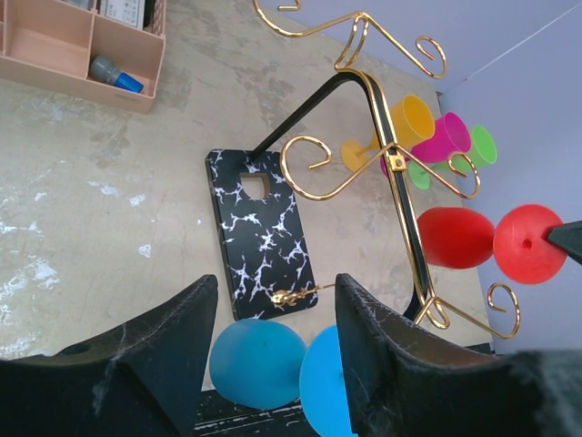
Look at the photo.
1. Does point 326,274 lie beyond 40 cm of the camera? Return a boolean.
True
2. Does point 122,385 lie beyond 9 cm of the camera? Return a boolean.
False
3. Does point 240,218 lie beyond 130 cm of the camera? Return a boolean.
False
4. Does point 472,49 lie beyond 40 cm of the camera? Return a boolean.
True
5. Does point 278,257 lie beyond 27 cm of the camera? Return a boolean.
True
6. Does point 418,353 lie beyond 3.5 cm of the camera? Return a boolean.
True
